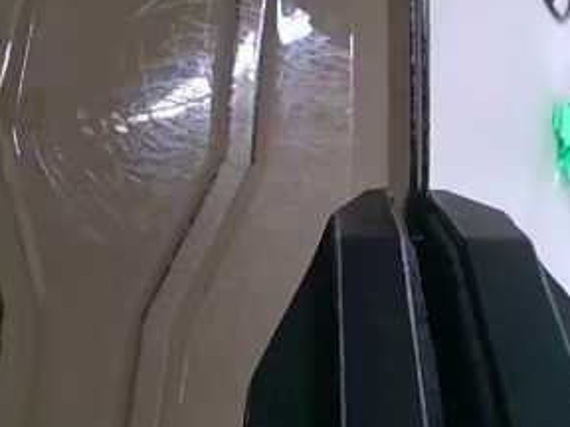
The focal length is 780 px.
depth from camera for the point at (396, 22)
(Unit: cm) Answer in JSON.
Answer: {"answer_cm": 11.2}
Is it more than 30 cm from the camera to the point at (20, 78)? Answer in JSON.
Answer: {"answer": false}
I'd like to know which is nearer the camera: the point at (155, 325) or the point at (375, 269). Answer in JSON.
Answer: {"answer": "point at (375, 269)"}
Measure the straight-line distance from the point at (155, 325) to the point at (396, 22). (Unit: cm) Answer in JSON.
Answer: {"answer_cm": 7.3}
